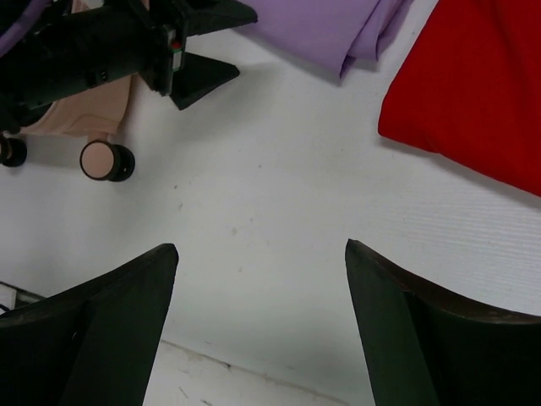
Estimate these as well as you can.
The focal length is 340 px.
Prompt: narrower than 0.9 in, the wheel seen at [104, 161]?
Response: No

